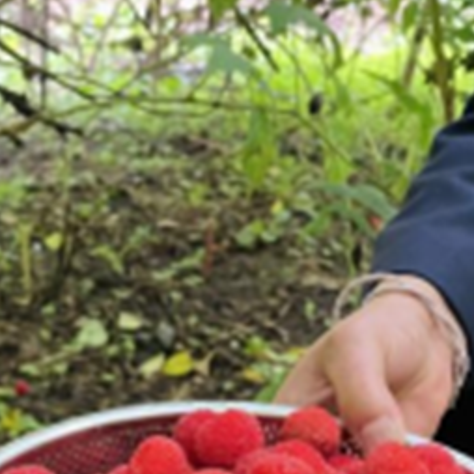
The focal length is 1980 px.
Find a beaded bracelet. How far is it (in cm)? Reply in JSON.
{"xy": [432, 310], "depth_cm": 89.9}
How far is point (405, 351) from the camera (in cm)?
87.6
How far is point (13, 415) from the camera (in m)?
1.233
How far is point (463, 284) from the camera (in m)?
0.905
